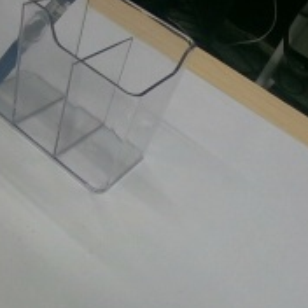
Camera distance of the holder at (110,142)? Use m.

0.221 m.

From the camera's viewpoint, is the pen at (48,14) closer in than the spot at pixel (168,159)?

Yes.

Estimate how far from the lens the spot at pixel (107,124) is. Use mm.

215 mm.

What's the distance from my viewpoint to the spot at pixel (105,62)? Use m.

0.235 m.

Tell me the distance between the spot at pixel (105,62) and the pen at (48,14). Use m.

0.048 m.

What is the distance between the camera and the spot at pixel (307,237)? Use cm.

29.1 cm.

